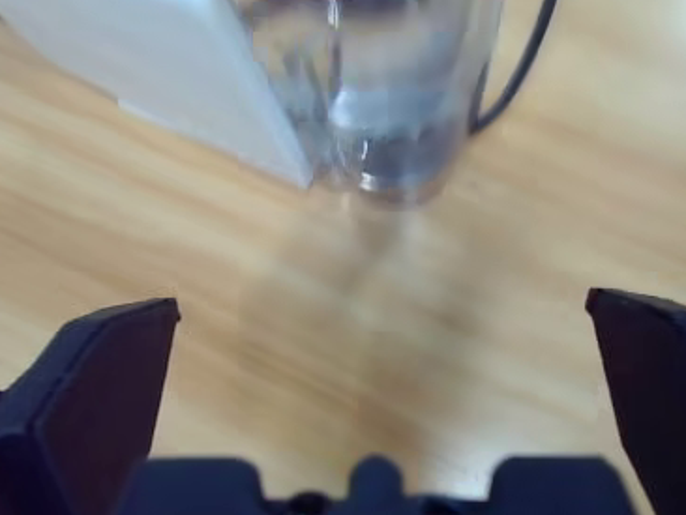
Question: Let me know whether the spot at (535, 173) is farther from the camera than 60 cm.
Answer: no

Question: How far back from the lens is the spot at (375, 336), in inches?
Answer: 11.4 in

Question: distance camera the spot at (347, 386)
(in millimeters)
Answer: 285 mm

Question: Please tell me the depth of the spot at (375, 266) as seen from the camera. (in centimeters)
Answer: 29.7 cm

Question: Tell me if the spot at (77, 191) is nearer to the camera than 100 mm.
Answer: no

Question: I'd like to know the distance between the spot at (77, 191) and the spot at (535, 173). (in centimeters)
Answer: 25.4 cm

